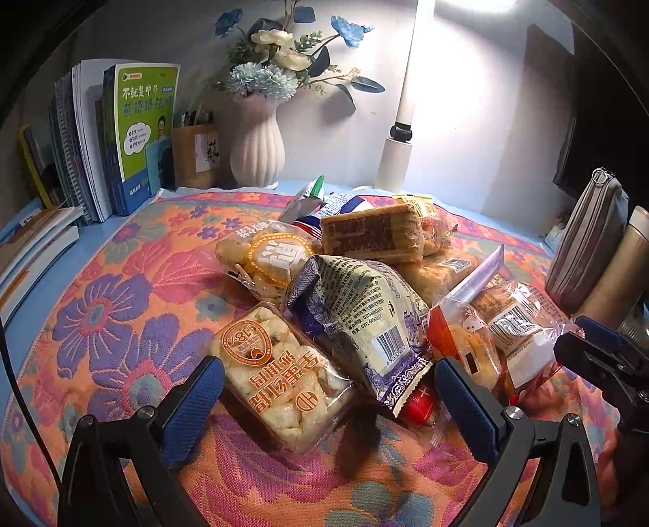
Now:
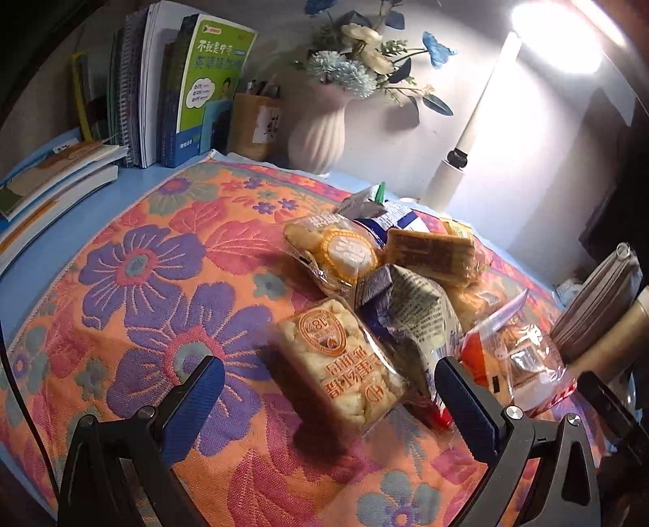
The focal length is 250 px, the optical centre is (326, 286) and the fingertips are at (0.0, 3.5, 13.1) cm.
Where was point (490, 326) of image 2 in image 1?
[460, 296]
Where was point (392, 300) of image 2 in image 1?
[326, 294]
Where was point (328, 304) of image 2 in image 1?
[255, 313]
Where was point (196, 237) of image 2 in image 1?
[144, 277]
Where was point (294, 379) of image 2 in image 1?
[230, 396]
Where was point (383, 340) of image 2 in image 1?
[319, 339]
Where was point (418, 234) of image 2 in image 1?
[349, 215]
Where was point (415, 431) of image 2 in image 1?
[387, 433]
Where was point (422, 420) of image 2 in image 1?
[394, 420]
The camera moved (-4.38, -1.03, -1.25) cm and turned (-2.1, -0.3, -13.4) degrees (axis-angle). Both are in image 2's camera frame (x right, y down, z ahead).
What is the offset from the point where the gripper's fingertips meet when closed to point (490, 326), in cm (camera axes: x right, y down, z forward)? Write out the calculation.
In image 1: (460, 296)
Lens distortion: too large to triangulate
Estimated depth ≈ 18.1 cm
Right of the camera ≈ 14.3 cm
Down from the camera ≈ 3.5 cm
Offset = (right, down, depth) - fingertips = (14.3, 3.5, 18.1) - (0.0, 3.5, 13.1) = (14.3, 0.0, 5.0) cm
Is that point where the fingertips would close? no
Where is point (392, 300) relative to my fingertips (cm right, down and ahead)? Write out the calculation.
In image 1: (326, 294)
Lens distortion: small
Without the rotation = (326, 294) rotated by (2.1, 0.3, 13.4) degrees = (327, 285)
Shift in x = 327 - 392 = -65 px
Pixels from centre = 327 - 326 = 1 px
Depth = (focal length × move right - pixels from centre × move ahead) / shift = (250 × (-4.38) - 1 × (-1.25)) / (-65) = (-1095 - (-1.25)) / (-65) = -1093.75 / (-65) = 16.8 cm
Right of the camera = (x - centre x) × depth / focal length = (392 - 326) × 16.8 / 250 = 4.4 cm
Down from the camera = (y - centre y) × depth / focal length = (300 - 286) × 16.8 / 250 = 0.9 cm
Offset = (right, down, depth) - fingertips = (4.4, 0.9, 16.8) - (0.0, 3.5, 13.1) = (4.4, -2.6, 3.7) cm
Is that point where the fingertips would close? no
